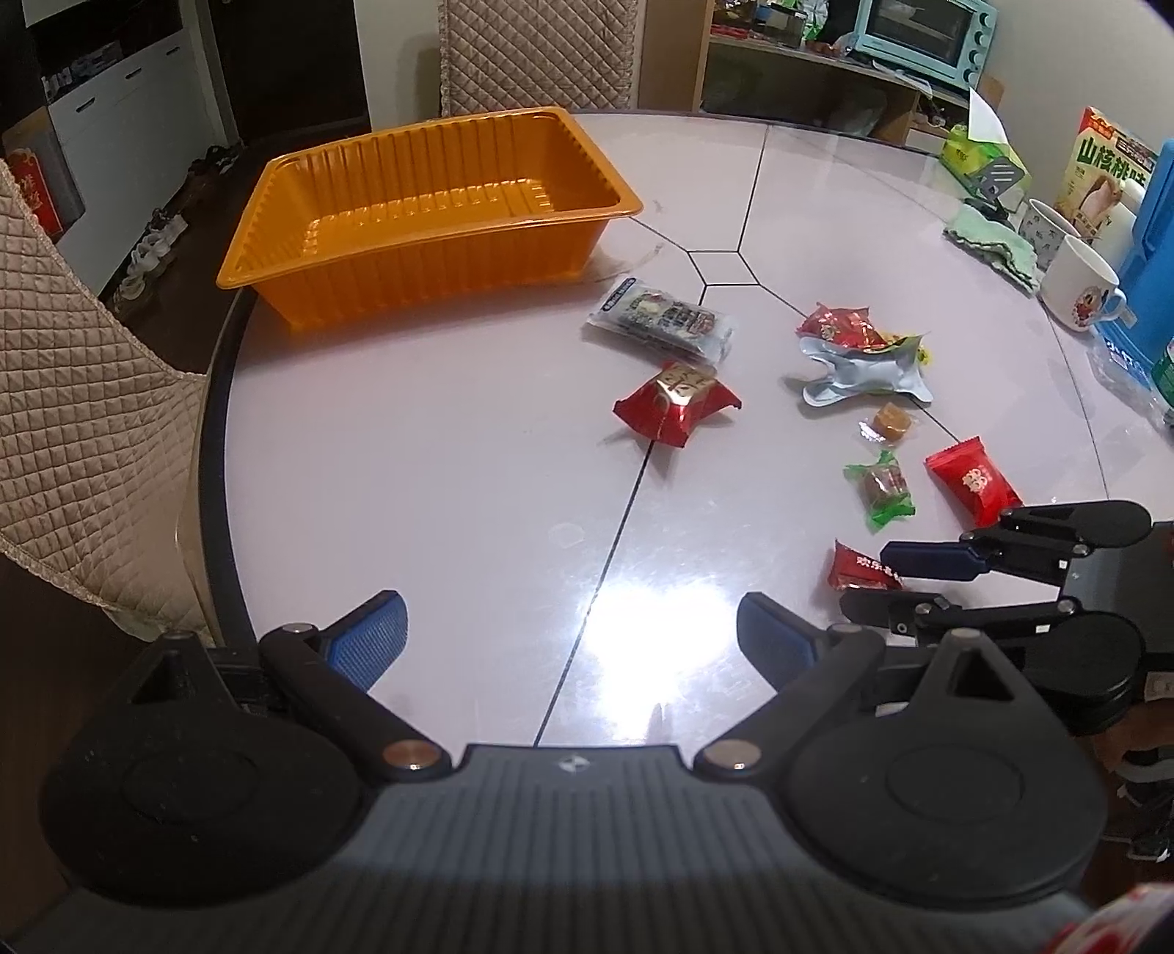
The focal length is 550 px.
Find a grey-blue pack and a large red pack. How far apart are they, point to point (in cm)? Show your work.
Grey-blue pack: pixel (663, 319), depth ≈ 32.0 cm
Large red pack: pixel (680, 400), depth ≈ 26.9 cm
Gap in the image plane ≈ 5.5 cm
Depth gap = 32.0 − 26.9 = 5.1 cm
Straight-line distance = √(gap in the image plane² + depth gap²) = √(5.5² + 5.1²) = 7.5 cm
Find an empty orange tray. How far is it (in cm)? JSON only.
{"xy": [469, 139], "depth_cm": 42.3}
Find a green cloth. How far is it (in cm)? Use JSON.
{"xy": [998, 246], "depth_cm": 43.6}
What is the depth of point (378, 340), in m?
0.340
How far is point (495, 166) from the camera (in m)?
0.447
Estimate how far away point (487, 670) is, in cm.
22.5
